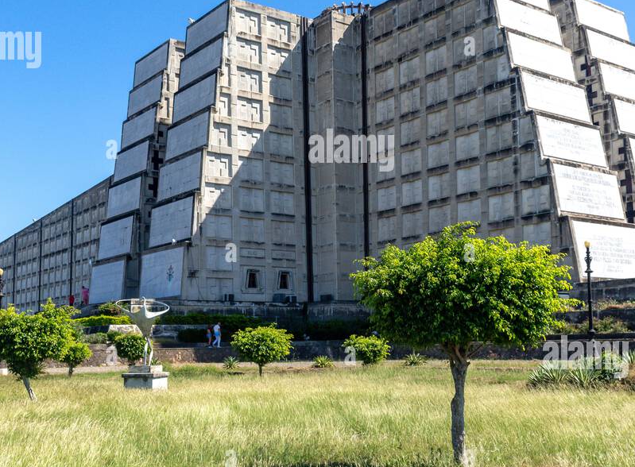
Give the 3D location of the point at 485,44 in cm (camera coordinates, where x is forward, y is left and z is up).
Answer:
(5811, -1235, 1396)

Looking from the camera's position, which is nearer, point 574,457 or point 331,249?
point 574,457

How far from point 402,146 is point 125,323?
2732 centimetres

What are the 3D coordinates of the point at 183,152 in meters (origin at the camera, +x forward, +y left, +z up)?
(65.99, 10.90, 6.69)

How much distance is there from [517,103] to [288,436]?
43143 millimetres

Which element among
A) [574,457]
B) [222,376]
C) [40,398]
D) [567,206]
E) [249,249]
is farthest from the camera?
[249,249]

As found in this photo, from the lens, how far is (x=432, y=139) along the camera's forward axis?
205 feet

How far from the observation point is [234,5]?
66.6m

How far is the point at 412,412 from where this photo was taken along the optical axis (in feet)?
65.1

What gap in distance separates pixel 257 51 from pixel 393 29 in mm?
11742

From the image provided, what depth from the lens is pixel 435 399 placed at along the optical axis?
2302 centimetres

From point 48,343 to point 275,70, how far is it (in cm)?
4572

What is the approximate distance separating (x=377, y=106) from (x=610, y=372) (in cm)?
4669

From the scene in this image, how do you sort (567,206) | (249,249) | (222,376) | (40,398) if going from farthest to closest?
1. (249,249)
2. (567,206)
3. (222,376)
4. (40,398)

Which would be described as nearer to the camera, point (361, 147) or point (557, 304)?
point (557, 304)

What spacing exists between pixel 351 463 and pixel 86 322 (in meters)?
38.1

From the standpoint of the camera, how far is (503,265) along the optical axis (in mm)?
13146

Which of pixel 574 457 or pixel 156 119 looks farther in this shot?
pixel 156 119

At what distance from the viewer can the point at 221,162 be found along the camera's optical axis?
2526 inches

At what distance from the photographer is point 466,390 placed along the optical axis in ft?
81.4

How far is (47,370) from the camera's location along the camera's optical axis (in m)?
39.9

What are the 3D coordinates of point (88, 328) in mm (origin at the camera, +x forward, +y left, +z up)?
(48576, 13512, -5575)

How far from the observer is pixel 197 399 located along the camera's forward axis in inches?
974
